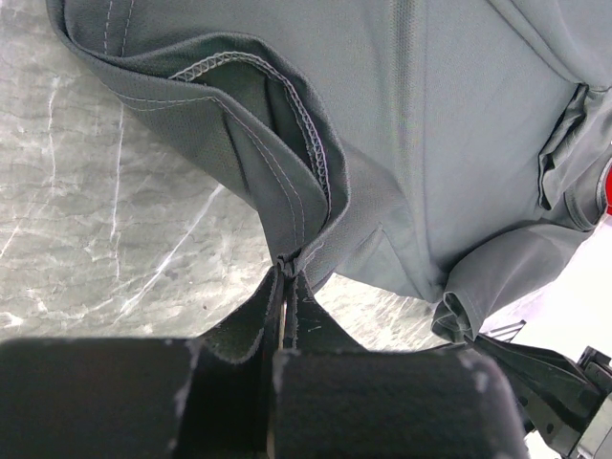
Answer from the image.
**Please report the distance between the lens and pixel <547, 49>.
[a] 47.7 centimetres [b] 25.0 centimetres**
b

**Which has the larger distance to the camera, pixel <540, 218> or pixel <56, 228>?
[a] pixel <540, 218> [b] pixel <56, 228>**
a

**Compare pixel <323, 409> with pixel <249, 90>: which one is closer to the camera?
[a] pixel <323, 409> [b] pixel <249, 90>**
a

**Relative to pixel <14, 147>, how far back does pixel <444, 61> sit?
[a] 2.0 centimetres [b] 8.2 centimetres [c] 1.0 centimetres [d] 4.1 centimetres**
b

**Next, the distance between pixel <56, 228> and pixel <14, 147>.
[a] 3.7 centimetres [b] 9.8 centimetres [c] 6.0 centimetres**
a

